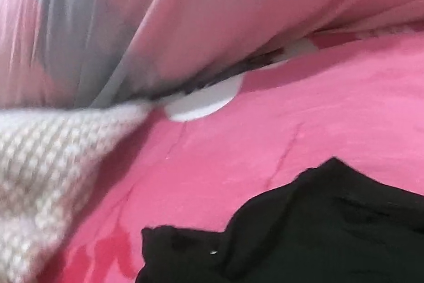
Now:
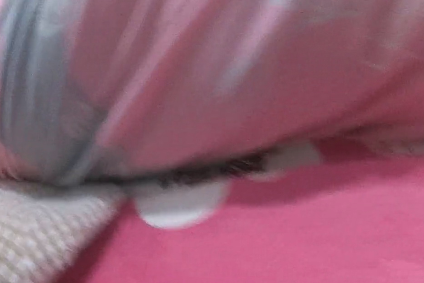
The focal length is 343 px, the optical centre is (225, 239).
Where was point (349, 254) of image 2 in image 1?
[352, 99]
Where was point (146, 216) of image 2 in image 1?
[174, 115]
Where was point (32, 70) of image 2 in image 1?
out of view
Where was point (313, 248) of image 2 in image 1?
[321, 101]
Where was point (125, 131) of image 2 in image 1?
[151, 39]
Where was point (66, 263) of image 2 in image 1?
[106, 151]
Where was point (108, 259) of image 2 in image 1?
[143, 153]
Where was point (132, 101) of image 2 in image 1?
[156, 10]
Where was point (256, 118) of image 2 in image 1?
[258, 12]
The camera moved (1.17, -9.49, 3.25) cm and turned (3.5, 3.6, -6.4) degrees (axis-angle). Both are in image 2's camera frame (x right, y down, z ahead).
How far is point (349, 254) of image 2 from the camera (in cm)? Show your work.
In image 1: (352, 99)
Lens distortion: too large to triangulate
Depth by eye: about 22.2 cm
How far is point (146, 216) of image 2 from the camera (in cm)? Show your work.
In image 1: (174, 115)
Lens distortion: too large to triangulate
Depth by eye: about 32.3 cm
